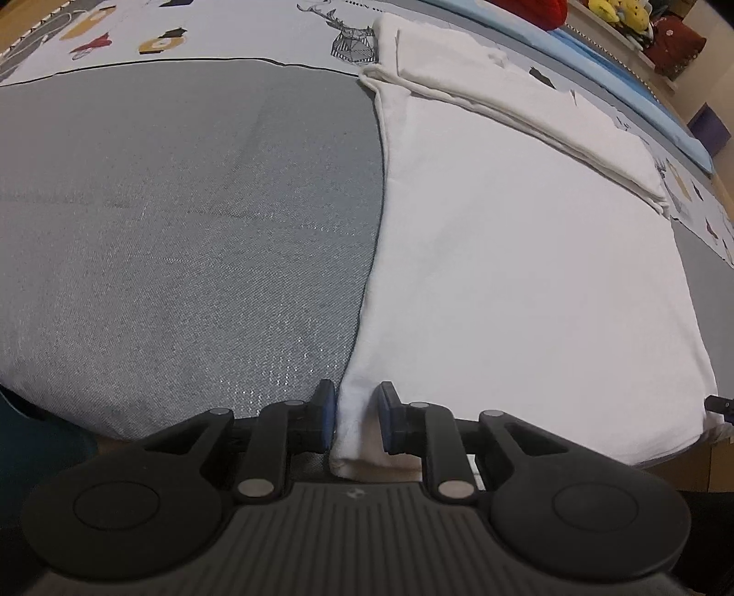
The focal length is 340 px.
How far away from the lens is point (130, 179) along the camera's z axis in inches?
7.36

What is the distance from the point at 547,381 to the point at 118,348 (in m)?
0.258

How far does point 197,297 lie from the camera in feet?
0.555

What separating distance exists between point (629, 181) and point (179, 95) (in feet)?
1.744

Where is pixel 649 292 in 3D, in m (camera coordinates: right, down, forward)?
(0.307, -0.015, 0.262)

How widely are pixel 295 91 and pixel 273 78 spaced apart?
31mm

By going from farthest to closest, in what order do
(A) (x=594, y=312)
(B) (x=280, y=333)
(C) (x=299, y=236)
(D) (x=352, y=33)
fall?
(D) (x=352, y=33) > (A) (x=594, y=312) > (C) (x=299, y=236) > (B) (x=280, y=333)

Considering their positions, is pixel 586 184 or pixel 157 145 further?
pixel 586 184

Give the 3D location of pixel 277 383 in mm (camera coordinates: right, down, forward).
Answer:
(-40, 38, 162)

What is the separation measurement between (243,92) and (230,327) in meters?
0.211

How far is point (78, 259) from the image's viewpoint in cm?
15.8

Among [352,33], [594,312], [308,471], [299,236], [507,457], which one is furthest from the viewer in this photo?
[352,33]

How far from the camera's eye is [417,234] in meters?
0.216

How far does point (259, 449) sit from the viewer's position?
0.074 metres

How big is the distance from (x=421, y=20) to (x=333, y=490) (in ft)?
2.006

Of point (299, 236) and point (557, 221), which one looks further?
point (557, 221)

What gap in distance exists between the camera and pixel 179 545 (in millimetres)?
40

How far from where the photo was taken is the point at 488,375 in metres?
0.189

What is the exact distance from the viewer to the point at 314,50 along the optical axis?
28.8cm

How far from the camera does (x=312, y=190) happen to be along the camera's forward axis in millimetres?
213

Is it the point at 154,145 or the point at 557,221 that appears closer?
the point at 154,145

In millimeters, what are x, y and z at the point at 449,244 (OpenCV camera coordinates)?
(60, -41, 220)

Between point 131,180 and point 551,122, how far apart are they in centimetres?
42.4
